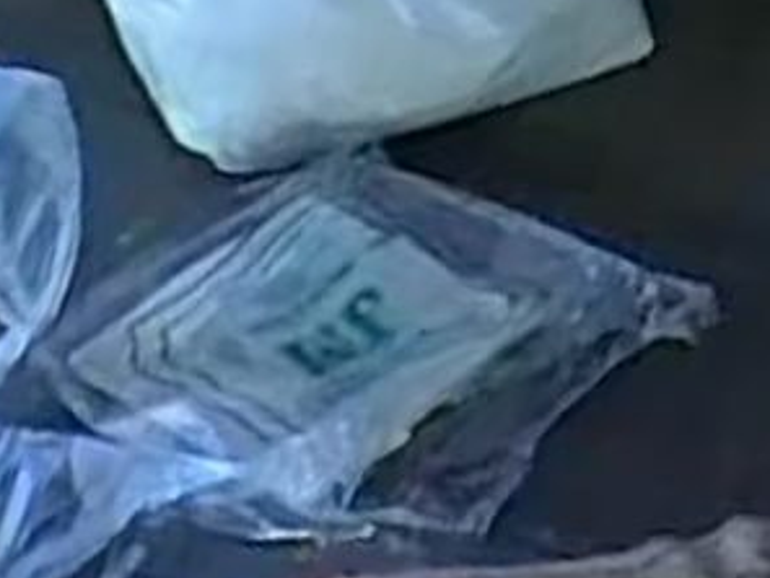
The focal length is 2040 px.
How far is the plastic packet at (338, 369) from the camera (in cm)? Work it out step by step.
Edge pixels: (53, 331), (707, 327)
Actual size ≈ 19.5 cm
Apparent size = √((707 − 53)² + (331 − 327)²) = 654 px
Distance from the camera = focal length × actual size / apparent size = 2040 × 19.5 / 654 = 60.8 cm
